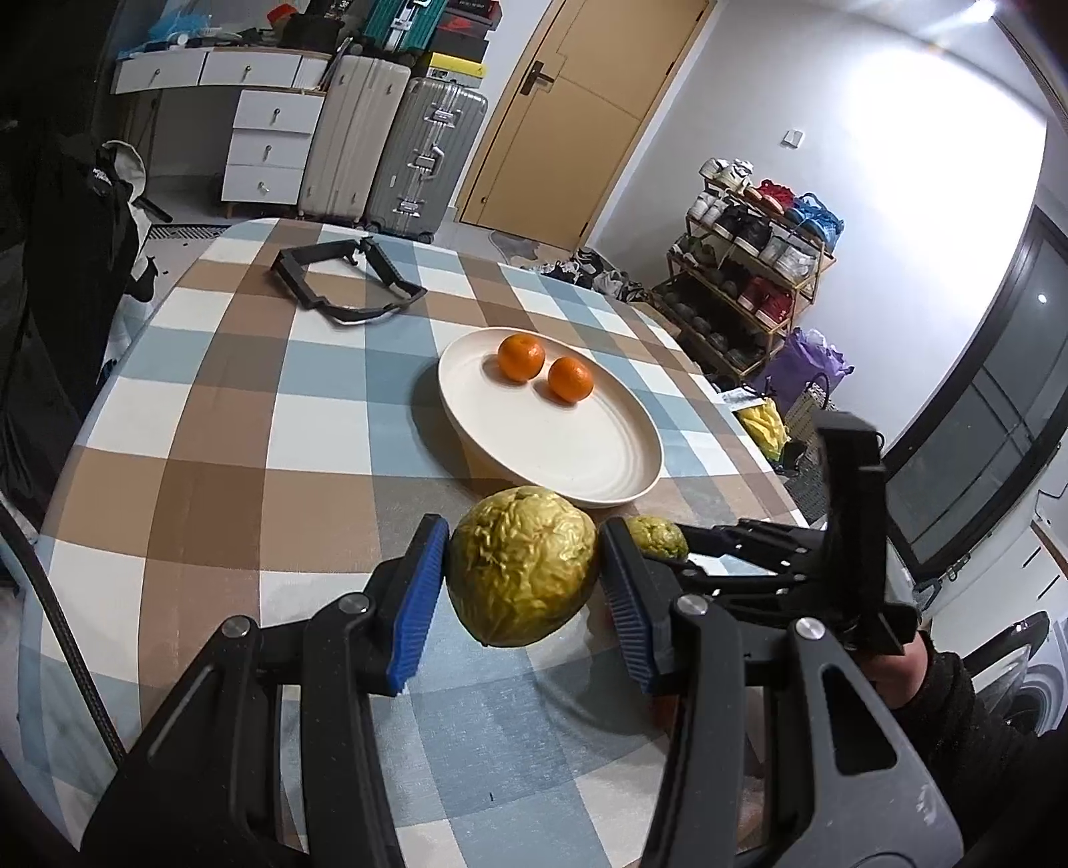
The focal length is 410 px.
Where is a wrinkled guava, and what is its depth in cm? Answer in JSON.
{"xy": [522, 566], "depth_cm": 10.1}
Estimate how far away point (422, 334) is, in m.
0.420
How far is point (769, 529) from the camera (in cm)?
23.0
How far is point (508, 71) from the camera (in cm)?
175.6
